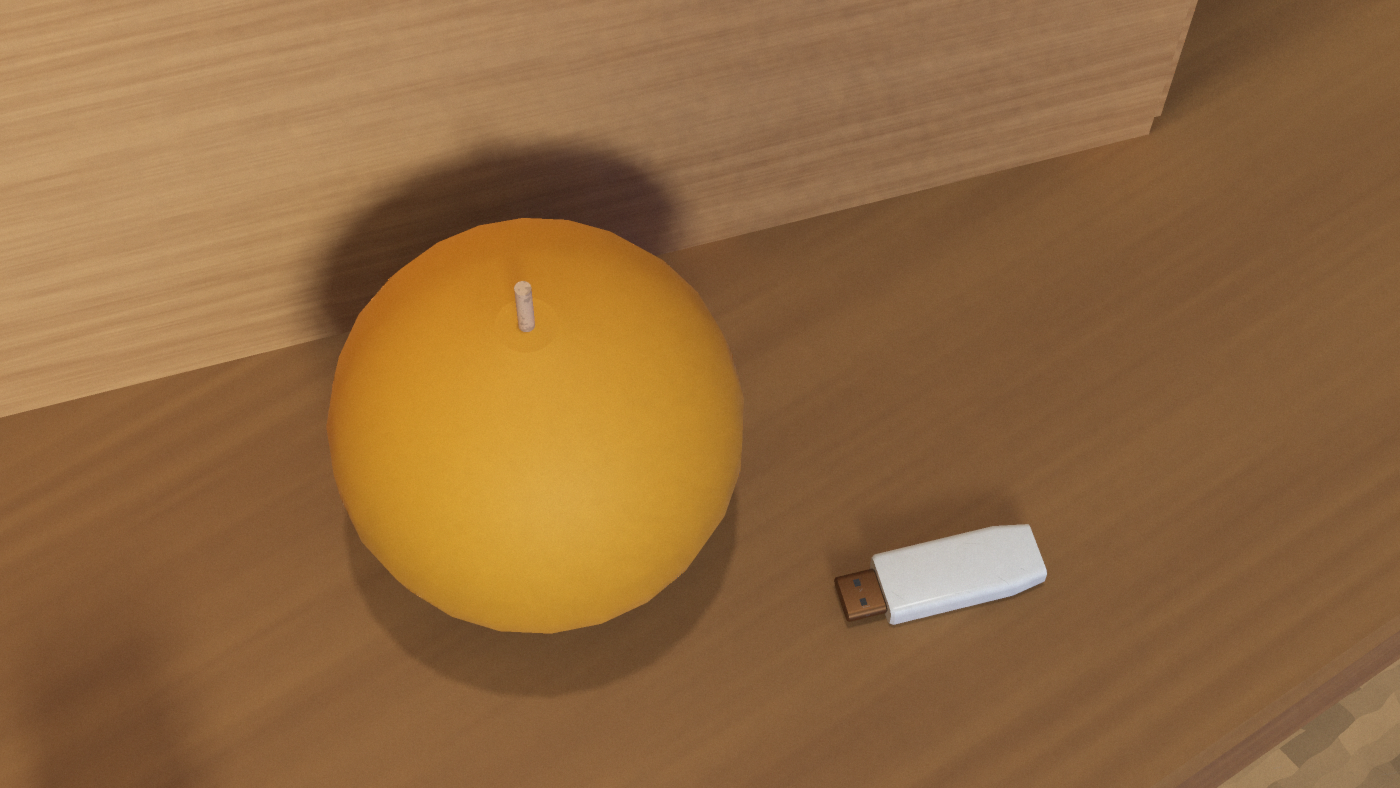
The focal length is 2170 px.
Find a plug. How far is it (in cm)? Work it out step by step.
Position in the image: (943, 575)
Opposite edges: (840, 600), (1039, 551)
Size in pixels = √((1039 - 840)² + (600 - 551)²) = 205 px
Real size ≈ 3.5 cm
Distance = focal length × real size / size in pixels = 2170 × 3.5 / 205 = 37.0 cm
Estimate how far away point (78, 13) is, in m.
0.31
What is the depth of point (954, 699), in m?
0.36
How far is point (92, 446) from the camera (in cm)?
38.2
